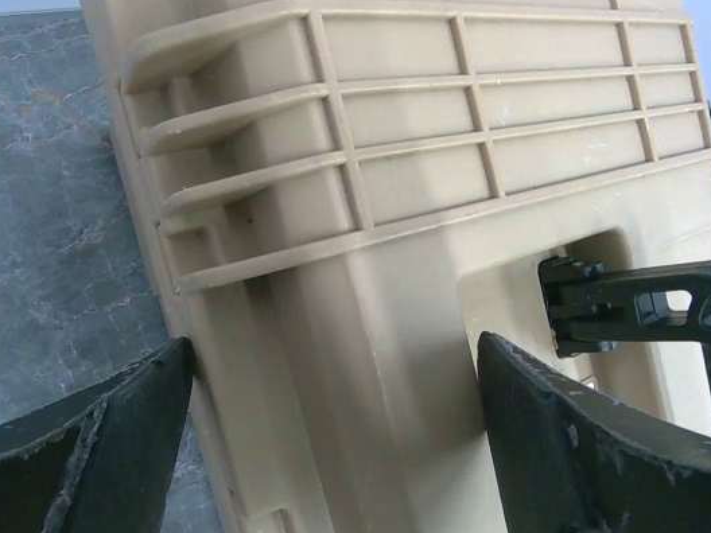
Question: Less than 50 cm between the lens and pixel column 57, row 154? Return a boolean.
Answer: True

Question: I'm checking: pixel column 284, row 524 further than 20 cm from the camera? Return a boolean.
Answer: False

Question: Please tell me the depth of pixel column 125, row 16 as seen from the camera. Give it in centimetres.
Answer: Approximately 13.3 cm

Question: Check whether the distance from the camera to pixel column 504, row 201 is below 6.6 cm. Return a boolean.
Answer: False

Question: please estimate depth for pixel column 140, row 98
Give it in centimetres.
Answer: Approximately 13.7 cm

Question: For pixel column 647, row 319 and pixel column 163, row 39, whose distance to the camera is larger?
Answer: Pixel column 647, row 319

